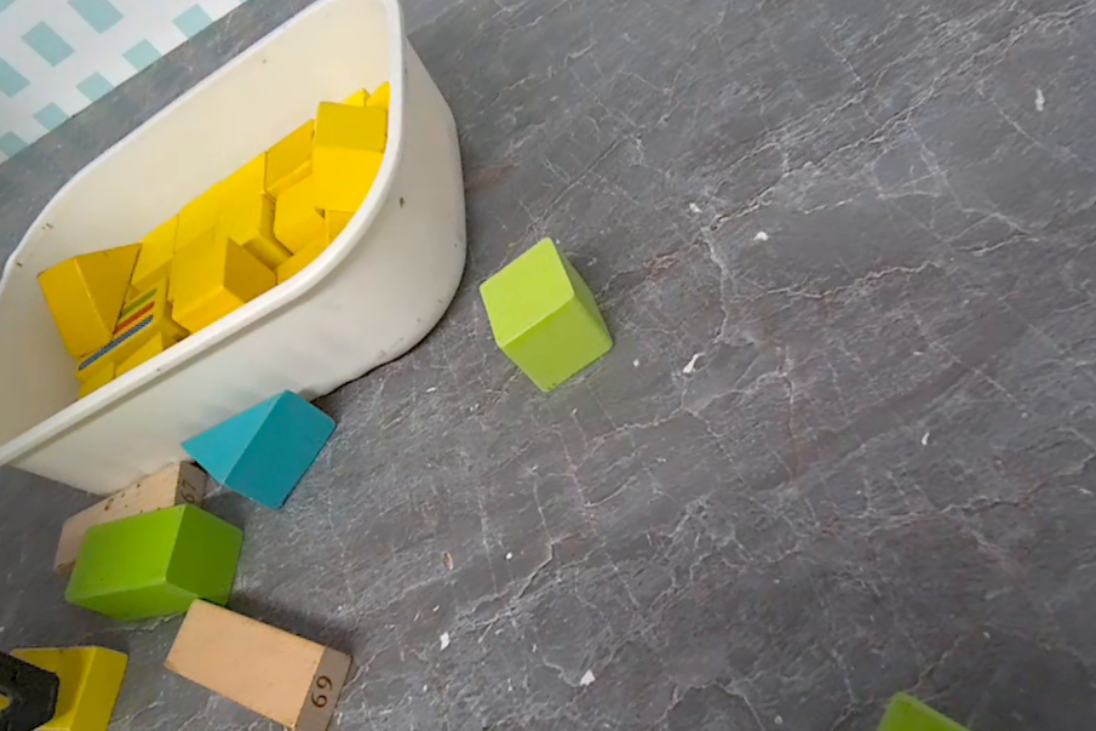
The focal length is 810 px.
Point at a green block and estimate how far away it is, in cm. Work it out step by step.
Pixel: (550, 332)
Edges: (507, 266), (582, 370)
Span in the image = √((582 − 507)² + (370 − 266)²) = 128 px
True span ≈ 4.1 cm
Distance = focal length × true span / span in the image = 810 × 4.1 / 128 = 25.9 cm
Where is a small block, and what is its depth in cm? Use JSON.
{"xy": [235, 656], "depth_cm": 28.1}
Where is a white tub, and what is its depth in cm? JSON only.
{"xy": [323, 327], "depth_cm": 29.6}
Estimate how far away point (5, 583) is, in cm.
40.7
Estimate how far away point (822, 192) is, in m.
0.27
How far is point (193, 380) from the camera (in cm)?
30.5
